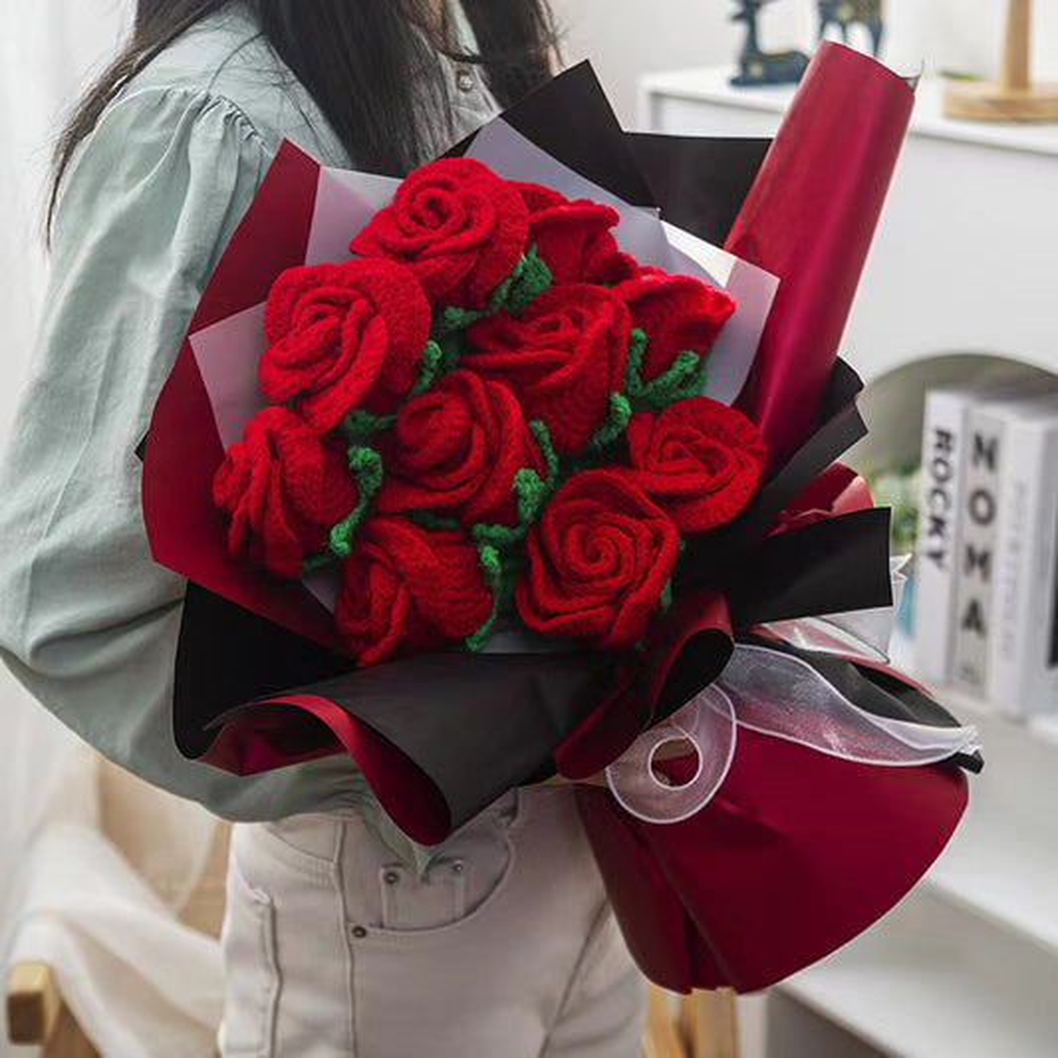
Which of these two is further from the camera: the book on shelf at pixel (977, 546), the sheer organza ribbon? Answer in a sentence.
Of the book on shelf at pixel (977, 546) and the sheer organza ribbon, the more distant from the viewpoint is the book on shelf.
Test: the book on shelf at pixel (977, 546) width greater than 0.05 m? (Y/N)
N
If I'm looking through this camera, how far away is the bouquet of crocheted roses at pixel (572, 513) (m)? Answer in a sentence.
Along the camera's viewing axis, the bouquet of crocheted roses at pixel (572, 513) is 1.2 m out.
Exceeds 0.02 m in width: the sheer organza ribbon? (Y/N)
Y
